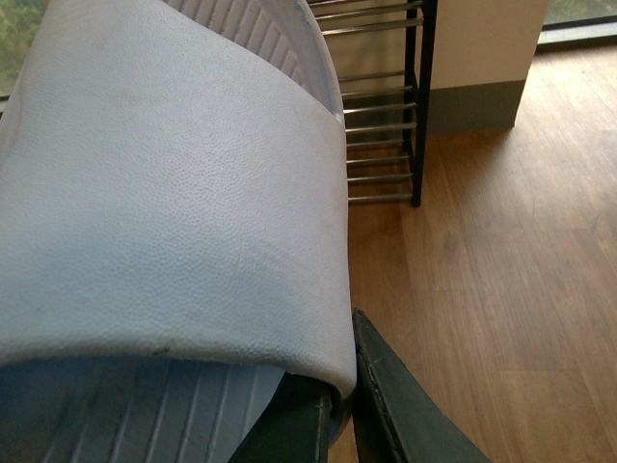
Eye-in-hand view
Between the spot at column 474, row 324 and the spot at column 296, row 33, the nearer to the camera turns out to be the spot at column 296, row 33.
The spot at column 534, row 258 and the spot at column 474, row 324 sit about 16.8 centimetres from each other.
Checking the spot at column 59, row 77 against the spot at column 383, row 220, the farther from the camera turns out to be the spot at column 383, row 220.
The real-world distance between the spot at column 383, row 220 and the spot at column 296, row 33 is approximately 63.3 centimetres.
From the lens, the spot at column 476, row 232 is about 68.3 centimetres away.
